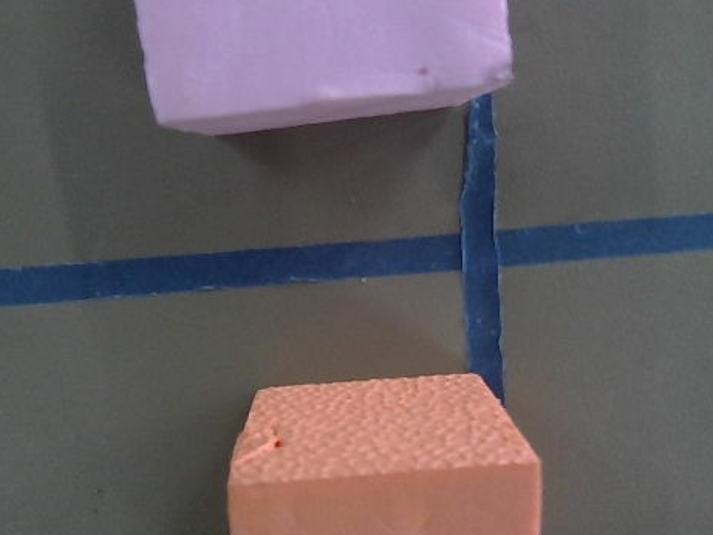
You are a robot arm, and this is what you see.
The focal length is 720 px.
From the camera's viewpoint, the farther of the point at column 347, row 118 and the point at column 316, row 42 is the point at column 347, row 118.
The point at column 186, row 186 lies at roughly 18.2 centimetres from the camera.
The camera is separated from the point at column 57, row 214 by 18.1 centimetres.
